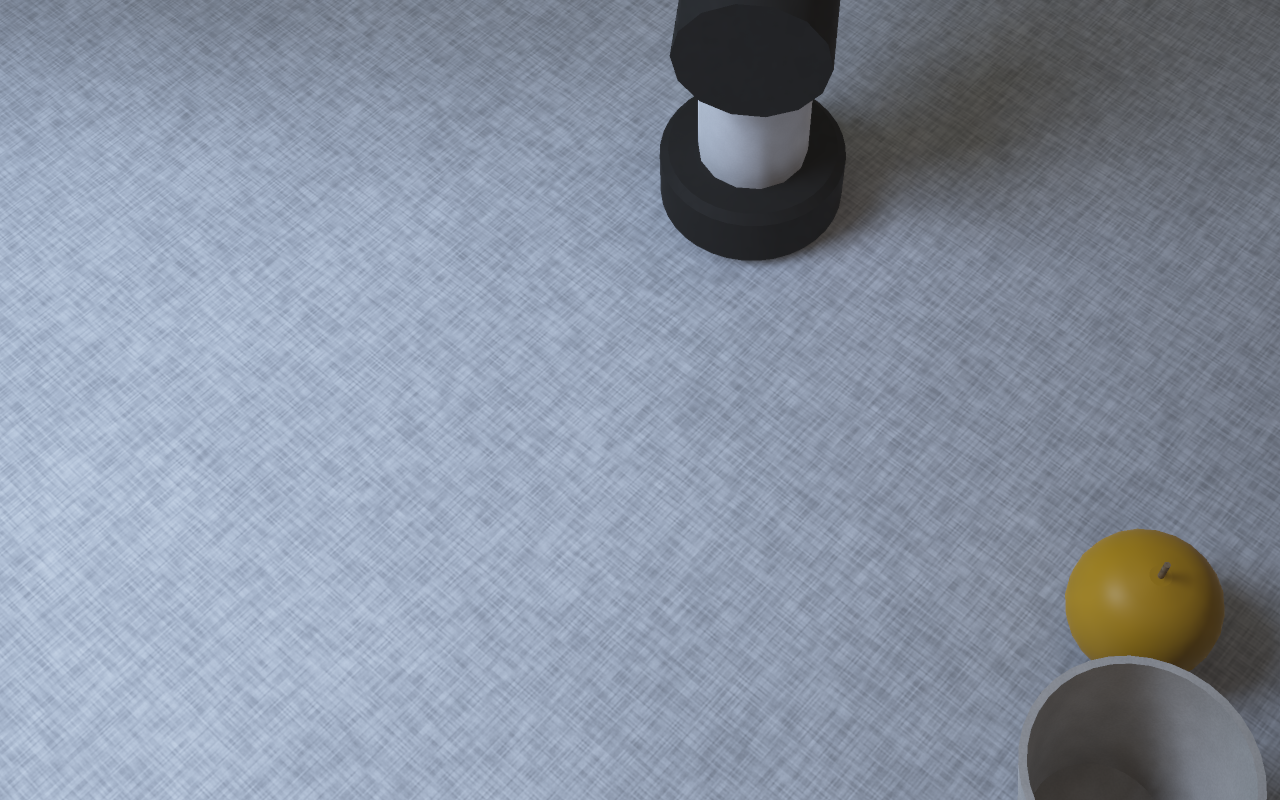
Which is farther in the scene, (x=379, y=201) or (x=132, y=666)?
(x=379, y=201)

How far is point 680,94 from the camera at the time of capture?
825mm

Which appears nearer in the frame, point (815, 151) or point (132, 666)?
point (132, 666)

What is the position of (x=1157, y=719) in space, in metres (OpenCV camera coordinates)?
(0.191, 0.118, 0.604)

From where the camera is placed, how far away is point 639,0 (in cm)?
85.9

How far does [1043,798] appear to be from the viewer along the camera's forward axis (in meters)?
0.634

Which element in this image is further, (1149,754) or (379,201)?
(379,201)

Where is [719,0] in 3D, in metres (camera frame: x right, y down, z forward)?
(0.031, -0.156, 0.640)

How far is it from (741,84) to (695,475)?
16.9 cm

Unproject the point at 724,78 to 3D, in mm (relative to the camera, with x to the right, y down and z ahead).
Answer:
(35, -132, 672)

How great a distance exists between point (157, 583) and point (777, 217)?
31.6 centimetres

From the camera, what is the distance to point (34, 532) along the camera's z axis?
0.710m

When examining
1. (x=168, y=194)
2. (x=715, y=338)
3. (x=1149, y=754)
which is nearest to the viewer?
(x=1149, y=754)

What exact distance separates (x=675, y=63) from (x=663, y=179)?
0.339ft

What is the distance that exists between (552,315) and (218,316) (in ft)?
0.513

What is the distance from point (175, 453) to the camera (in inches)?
28.67

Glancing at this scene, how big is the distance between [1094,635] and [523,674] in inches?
8.96

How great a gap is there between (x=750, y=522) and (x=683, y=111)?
0.204 metres

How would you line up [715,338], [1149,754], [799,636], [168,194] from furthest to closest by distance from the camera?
1. [168,194]
2. [715,338]
3. [799,636]
4. [1149,754]

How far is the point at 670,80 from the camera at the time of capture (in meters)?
0.830

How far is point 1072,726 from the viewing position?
2.013ft

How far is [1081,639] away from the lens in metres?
0.641

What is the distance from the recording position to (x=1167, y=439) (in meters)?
0.717
